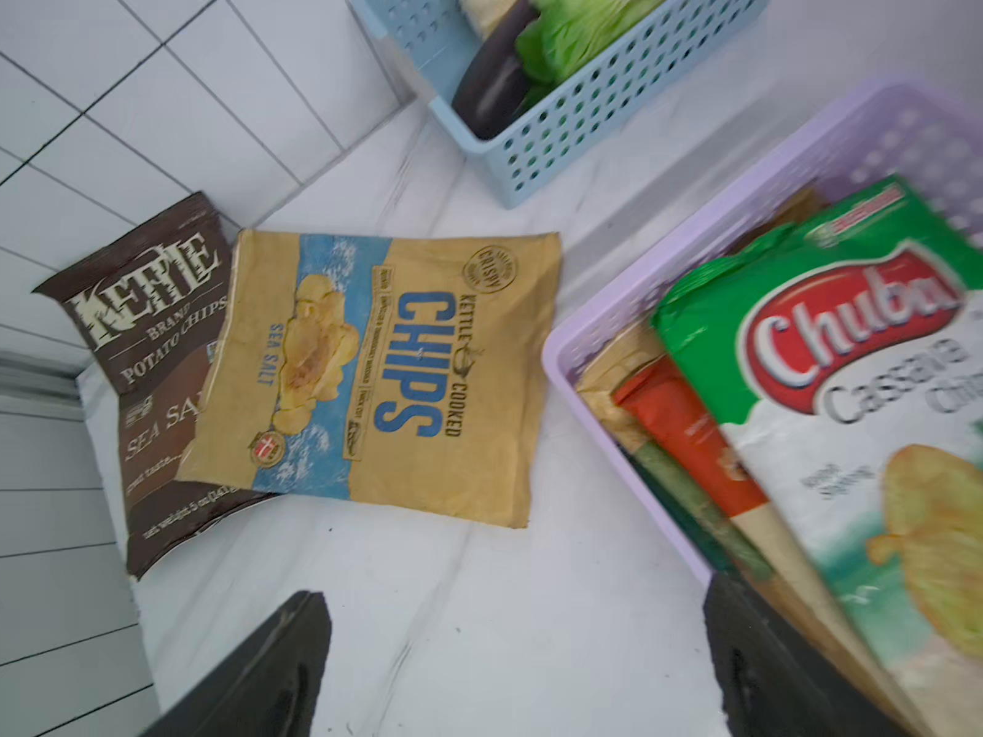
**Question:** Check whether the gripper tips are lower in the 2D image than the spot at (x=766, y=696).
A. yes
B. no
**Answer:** B. no

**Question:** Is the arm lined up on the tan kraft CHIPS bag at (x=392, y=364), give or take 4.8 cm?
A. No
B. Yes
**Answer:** A. No

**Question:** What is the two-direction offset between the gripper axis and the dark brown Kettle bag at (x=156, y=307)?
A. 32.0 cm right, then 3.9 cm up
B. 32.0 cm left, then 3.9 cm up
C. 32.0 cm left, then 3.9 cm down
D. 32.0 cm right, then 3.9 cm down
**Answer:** C. 32.0 cm left, then 3.9 cm down

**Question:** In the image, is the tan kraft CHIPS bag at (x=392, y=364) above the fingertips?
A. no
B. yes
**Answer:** B. yes

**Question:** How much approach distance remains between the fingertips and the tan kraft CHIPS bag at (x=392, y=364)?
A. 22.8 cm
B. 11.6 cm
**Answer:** A. 22.8 cm

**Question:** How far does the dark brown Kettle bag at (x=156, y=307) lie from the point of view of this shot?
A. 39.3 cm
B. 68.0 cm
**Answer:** A. 39.3 cm

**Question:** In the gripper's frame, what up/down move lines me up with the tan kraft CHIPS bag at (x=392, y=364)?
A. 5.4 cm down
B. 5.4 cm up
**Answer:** A. 5.4 cm down

